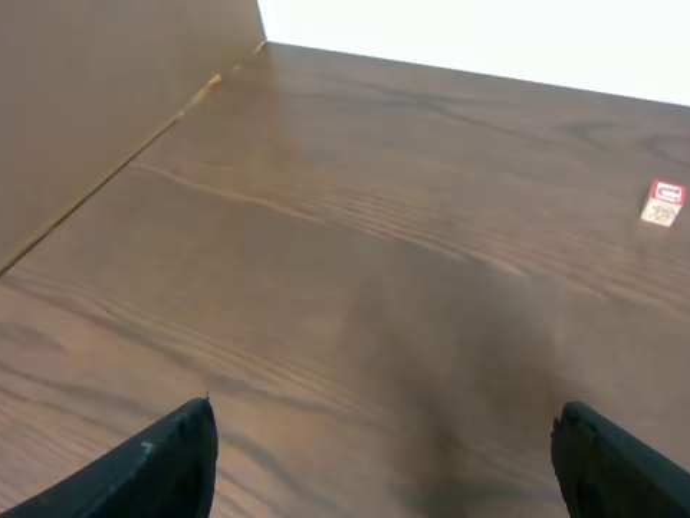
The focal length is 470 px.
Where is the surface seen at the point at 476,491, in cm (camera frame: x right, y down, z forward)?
(9.4, 16.5, 32.3)

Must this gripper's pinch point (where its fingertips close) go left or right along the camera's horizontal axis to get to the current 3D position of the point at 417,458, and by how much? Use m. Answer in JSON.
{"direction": "right", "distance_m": 0.047}

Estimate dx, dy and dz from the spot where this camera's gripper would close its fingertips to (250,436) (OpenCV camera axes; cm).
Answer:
(-8.0, 10.5, 27.7)

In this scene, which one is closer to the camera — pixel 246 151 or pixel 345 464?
pixel 345 464

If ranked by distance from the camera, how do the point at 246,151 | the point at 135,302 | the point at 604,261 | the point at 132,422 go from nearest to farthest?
the point at 132,422, the point at 604,261, the point at 135,302, the point at 246,151

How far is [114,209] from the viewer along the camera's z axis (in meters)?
0.566

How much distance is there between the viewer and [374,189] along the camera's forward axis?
533 mm

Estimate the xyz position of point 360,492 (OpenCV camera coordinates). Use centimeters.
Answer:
(1.1, 16.7, 33.4)

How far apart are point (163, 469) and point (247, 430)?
0.317 meters

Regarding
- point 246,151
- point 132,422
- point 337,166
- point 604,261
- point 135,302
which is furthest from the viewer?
point 246,151

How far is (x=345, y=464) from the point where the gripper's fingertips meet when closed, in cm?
27.9

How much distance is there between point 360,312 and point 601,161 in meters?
0.337

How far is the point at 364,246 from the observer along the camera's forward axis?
481 millimetres

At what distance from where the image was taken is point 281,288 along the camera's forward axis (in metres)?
0.461

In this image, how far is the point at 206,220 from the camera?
0.533 metres

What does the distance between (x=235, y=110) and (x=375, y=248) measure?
0.333m

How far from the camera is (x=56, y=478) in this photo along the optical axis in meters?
0.374

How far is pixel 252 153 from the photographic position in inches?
23.74

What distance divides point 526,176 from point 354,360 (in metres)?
0.292

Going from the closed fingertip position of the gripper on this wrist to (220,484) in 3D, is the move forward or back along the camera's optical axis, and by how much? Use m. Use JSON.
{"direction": "forward", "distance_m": 0.258}

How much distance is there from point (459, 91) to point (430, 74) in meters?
0.063

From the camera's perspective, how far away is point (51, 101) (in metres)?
0.517

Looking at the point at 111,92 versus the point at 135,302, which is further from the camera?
the point at 111,92

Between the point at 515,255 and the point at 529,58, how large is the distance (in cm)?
33.0

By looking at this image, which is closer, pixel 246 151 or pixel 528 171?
pixel 528 171

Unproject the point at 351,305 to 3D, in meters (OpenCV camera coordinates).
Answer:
(0.007, 0.043, 0.437)

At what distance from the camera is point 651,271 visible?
414 millimetres
